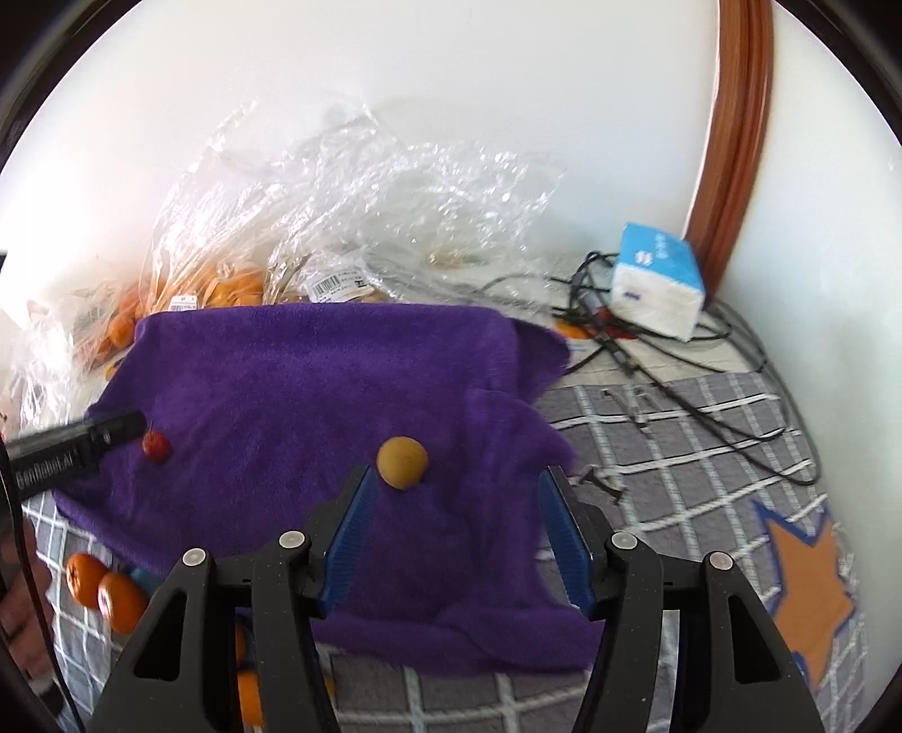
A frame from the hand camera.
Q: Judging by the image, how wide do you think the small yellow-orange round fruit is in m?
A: 0.03
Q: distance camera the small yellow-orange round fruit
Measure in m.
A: 0.17
